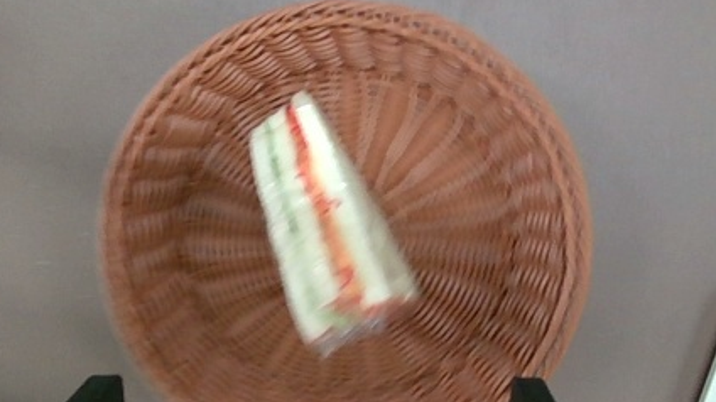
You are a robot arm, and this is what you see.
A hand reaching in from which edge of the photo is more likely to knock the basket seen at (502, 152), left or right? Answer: right
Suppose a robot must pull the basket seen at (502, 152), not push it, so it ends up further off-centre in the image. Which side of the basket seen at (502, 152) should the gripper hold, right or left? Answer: right
